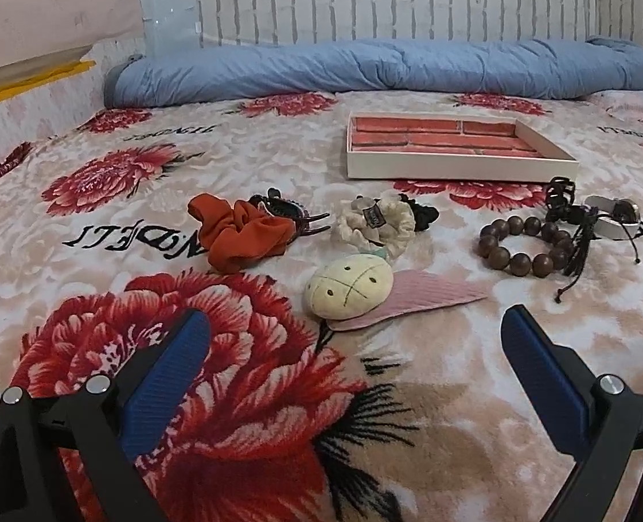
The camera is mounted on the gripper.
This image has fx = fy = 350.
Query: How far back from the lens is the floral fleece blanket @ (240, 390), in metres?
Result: That's 0.193 m.
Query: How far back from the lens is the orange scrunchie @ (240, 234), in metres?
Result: That's 0.274 m.
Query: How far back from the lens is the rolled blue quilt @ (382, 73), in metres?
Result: That's 0.915 m.
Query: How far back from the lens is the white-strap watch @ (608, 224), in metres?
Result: That's 0.288 m.
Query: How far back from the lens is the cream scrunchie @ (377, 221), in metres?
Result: That's 0.313 m.
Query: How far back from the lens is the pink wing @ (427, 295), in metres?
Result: That's 0.235 m.
